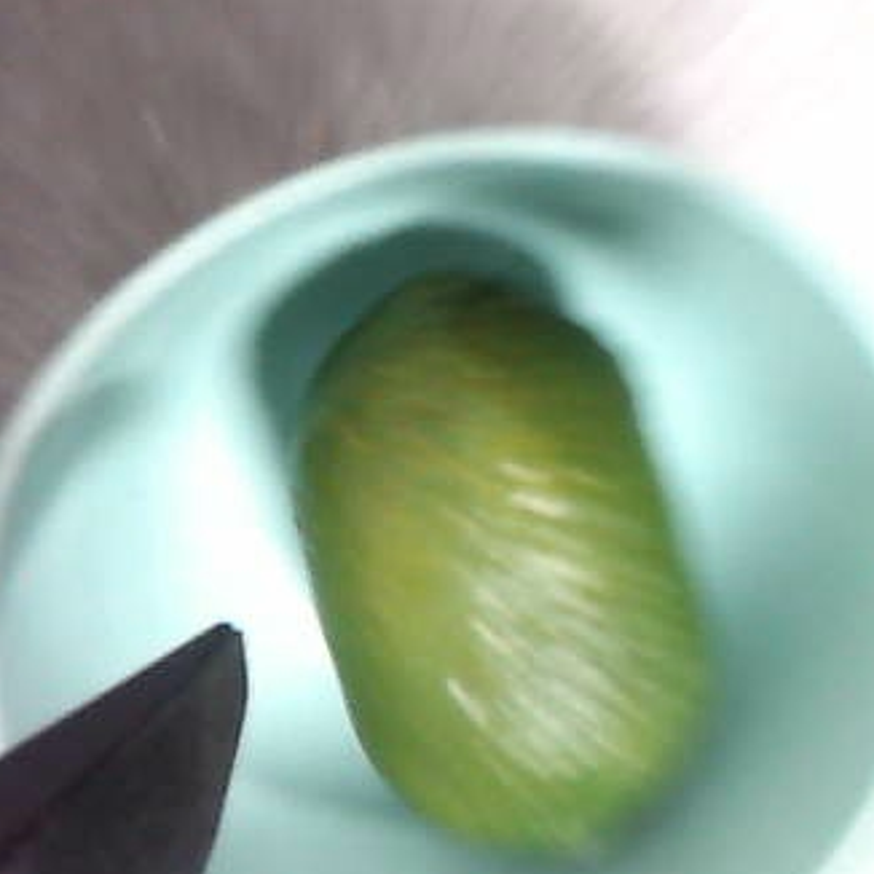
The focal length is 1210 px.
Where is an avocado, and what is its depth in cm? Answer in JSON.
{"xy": [500, 577], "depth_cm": 14.7}
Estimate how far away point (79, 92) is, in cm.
17.3
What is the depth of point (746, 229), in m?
0.145
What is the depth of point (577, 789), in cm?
15.7
